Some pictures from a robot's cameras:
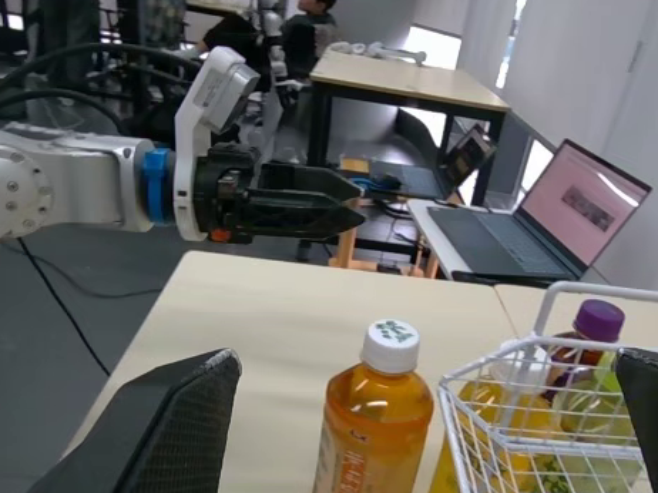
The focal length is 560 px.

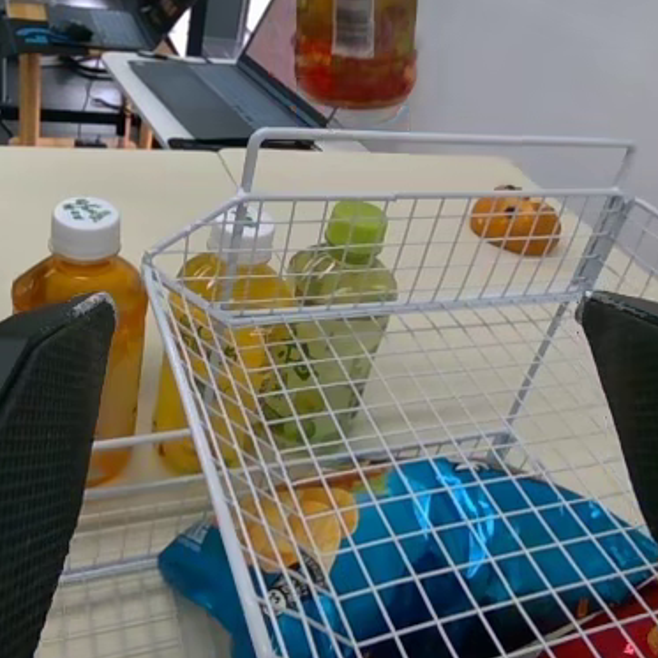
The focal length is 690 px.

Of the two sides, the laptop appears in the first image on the right.
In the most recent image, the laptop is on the left.
